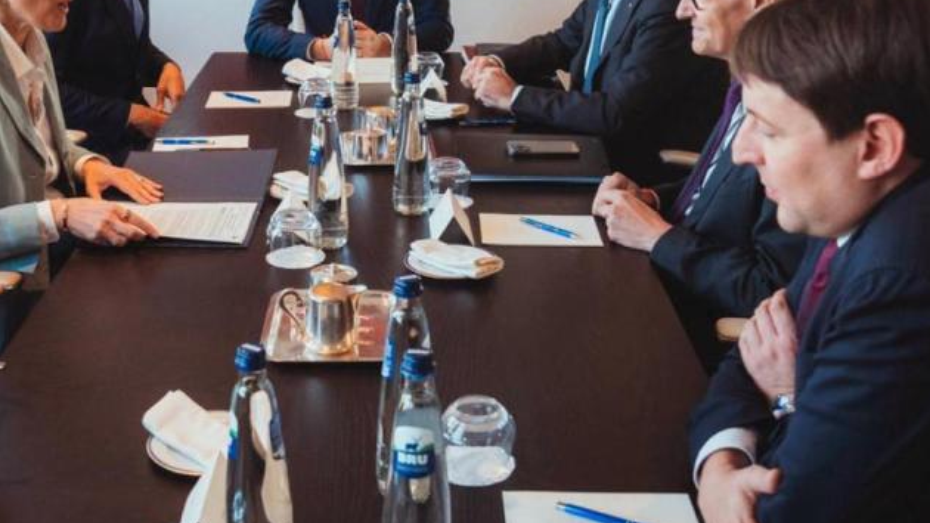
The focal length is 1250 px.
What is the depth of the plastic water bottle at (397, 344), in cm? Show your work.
Endpoints: (415, 274), (382, 490)
True size ≈ 25.1 cm
Size in the image = √((415 - 382)² + (490 - 274)²) = 219 px
Distance from the camera = focal length · true size / size in the image = 1250 · 25.1 / 219 = 143.3 cm
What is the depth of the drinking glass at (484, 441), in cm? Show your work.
Endpoints: (479, 394), (479, 487)
True size ≈ 11.1 cm
Size in the image = 487 - 394 = 93 px
Distance from the camera = focal length · true size / size in the image = 1250 · 11.1 / 93 = 149.2 cm
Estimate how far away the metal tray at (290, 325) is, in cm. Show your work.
Endpoints: (261, 330), (388, 327)
True size ≈ 18.5 cm
Size in the image = √((388 - 261)² + (330 - 327)²) = 127 px
Distance from the camera = focal length · true size / size in the image = 1250 · 18.5 / 127 = 182.1 cm
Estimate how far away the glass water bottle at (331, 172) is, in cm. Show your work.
Endpoints: (325, 94), (329, 251)
True size ≈ 27.6 cm
Size in the image = √((329 - 325)² + (251 - 94)²) = 157 px
Distance from the camera = focal length · true size / size in the image = 1250 · 27.6 / 157 = 219.7 cm
